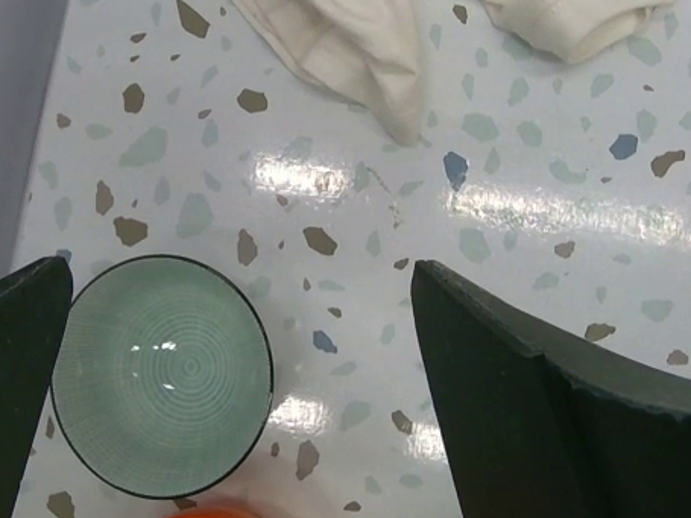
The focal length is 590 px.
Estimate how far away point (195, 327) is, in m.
0.327
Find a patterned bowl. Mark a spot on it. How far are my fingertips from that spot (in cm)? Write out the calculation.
Where the fingertips would meet: pixel (239, 270), depth ≈ 14.8 cm
Patterned bowl: pixel (163, 372), depth ≈ 32.7 cm
Ahead = object depth − fingertip depth = 32.7 − 14.8 = 17.9 cm
Right of the fingertips ≈ -5.2 cm
Down from the fingertips ≈ 8.7 cm
Distance = √(ahead² + right² + down²) = √(17.9² + (-5.2)² + 8.7²) = 20.6 cm
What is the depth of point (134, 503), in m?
0.332
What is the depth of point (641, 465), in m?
0.058
